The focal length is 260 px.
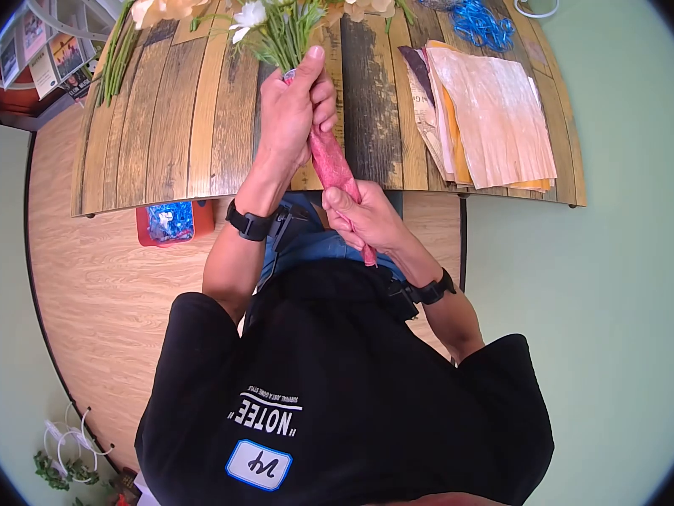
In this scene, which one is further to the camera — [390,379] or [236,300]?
[236,300]

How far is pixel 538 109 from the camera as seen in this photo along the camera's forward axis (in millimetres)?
366

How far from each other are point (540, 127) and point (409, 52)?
31.5 centimetres

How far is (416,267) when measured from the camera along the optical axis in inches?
13.94

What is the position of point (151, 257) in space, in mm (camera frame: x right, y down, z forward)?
(-905, 26, 1038)

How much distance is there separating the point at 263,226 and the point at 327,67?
0.280 m

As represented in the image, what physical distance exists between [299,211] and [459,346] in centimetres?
32.7

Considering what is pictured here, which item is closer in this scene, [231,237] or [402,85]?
[231,237]

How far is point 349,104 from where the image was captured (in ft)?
1.162

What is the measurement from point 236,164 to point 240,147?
0.089 ft

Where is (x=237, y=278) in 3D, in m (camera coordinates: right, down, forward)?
(-0.130, 0.033, 0.325)

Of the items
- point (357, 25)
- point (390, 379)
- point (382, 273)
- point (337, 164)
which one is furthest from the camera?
point (382, 273)

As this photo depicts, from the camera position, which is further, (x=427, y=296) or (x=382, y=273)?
(x=382, y=273)

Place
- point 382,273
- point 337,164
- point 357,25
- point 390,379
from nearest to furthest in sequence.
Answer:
point 390,379, point 337,164, point 357,25, point 382,273

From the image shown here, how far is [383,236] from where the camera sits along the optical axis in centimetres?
32.1

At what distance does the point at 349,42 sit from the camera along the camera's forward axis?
0.339 m

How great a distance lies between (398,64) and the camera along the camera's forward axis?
1.148ft

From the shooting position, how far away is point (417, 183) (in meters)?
0.377

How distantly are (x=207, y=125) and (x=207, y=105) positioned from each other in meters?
0.038

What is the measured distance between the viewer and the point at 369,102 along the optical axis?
356mm

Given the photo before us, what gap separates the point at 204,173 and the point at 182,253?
34.44 inches

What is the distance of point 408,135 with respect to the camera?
1.205 ft

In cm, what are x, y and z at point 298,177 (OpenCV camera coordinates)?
(-5.6, -10.9, 36.1)
